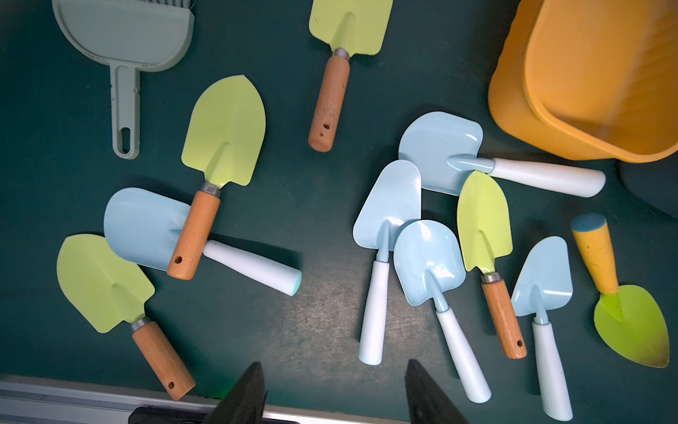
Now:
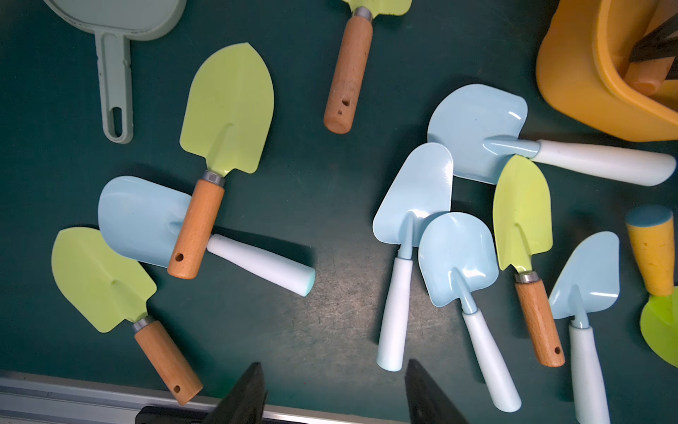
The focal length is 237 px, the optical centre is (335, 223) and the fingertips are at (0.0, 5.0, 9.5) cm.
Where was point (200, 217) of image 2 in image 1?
[198, 223]
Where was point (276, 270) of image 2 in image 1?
[266, 273]
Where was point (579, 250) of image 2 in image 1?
[533, 253]
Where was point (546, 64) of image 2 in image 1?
[495, 95]
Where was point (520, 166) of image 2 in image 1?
[480, 180]
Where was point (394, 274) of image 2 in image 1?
[373, 276]
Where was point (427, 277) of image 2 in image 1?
[403, 279]
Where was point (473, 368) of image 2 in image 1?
[448, 364]
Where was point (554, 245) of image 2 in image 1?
[514, 249]
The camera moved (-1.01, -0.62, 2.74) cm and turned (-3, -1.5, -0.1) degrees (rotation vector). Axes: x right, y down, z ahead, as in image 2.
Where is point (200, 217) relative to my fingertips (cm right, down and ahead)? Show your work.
Same point in image 1: (198, 223)
Lens distortion: small
Without the rotation = (198, 223) rotated by (3, 1.5, 0.1) degrees = (206, 210)
Disparity in y = 210 - 217 = -7 px, too small to triangulate
Depth ≈ 20.2 cm
Right of the camera = (x - centre x) · depth / focal length = (200 - 335) · 20.2 / 237 = -11.5 cm
Down from the camera = (y - centre y) · depth / focal length = (217 - 223) · 20.2 / 237 = -0.5 cm
Offset = (right, down, depth) - fingertips = (-11.5, -0.5, 20.2) - (0.0, 5.0, 9.5) = (-11.5, -5.5, 10.7) cm
Would the fingertips close on that exact spot? no
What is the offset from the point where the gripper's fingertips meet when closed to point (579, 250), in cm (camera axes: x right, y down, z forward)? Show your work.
Same point in image 1: (533, 253)
Lens distortion: small
Without the rotation = (533, 253) rotated by (3, 1.5, 0.1) degrees = (543, 241)
Disparity in x = 543 - 579 = -36 px
Pixels from centre = 543 - 335 = 208 px
Depth = (focal length · move right - pixels from centre · move ahead) / disparity = (237 · (-1.01) - 208 · 2.74) / (-36) = (-239.37 - 569.92) / (-36) = -809.29 / (-36) = 22.5 cm
Right of the camera ≈ 23.2 cm
Down from the camera ≈ 2.3 cm
Offset = (right, down, depth) - fingertips = (23.2, 2.3, 22.5) - (0.0, 5.0, 9.5) = (23.2, -2.7, 13.0) cm
Would the fingertips close on that exact spot? no
